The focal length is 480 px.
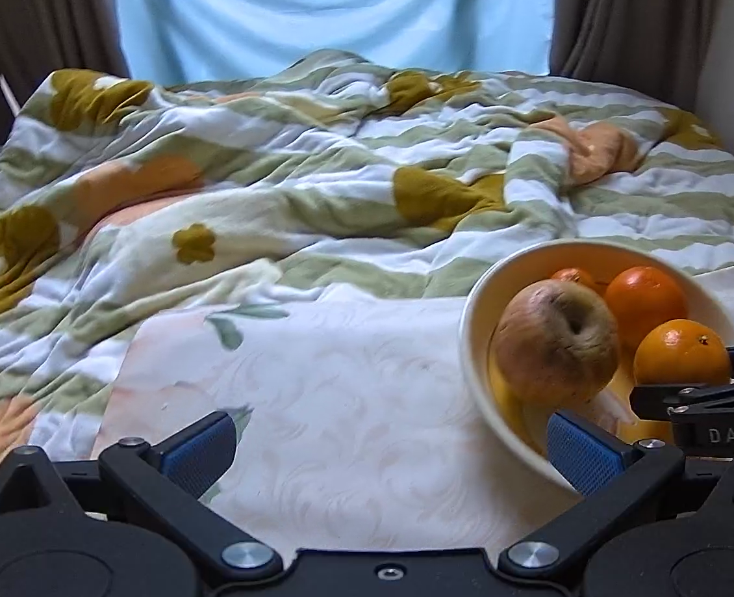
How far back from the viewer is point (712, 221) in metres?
0.65

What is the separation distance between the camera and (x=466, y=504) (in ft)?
0.75

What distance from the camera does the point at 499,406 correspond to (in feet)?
0.84

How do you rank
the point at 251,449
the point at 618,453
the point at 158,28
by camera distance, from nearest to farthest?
the point at 618,453
the point at 251,449
the point at 158,28

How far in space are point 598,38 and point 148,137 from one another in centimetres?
115.1

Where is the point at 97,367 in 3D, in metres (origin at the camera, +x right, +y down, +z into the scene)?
(-0.342, 0.086, 0.541)

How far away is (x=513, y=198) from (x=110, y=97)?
77.2cm

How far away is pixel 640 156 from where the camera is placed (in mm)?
792

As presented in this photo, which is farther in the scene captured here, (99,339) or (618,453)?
(99,339)

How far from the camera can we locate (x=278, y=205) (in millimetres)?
679

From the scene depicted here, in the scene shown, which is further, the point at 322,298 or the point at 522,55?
the point at 522,55

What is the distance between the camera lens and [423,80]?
3.341ft

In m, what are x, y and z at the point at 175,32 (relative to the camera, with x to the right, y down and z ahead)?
(-0.587, -0.803, 1.226)

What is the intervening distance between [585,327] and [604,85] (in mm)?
1178

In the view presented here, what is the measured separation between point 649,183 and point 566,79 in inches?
19.35

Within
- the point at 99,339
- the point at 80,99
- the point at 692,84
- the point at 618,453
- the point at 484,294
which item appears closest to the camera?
the point at 618,453

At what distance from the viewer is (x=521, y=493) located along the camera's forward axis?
0.23 meters

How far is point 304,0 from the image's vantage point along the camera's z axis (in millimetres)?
1190

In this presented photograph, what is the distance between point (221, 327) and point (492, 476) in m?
0.20

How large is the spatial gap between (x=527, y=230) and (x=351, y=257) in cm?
23.5

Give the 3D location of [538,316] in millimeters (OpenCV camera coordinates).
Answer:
(84, 9, 229)

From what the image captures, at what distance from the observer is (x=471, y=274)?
53.4cm
